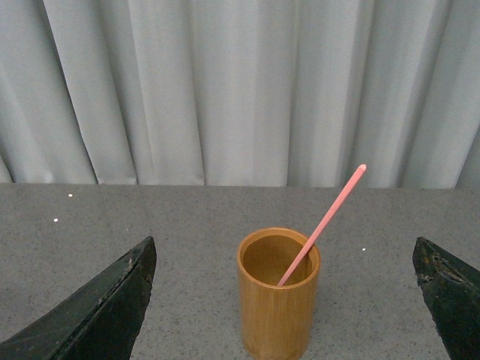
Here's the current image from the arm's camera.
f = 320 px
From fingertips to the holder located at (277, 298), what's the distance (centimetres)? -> approx. 20.6cm
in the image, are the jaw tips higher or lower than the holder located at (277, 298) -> higher
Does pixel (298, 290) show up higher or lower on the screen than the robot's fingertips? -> lower
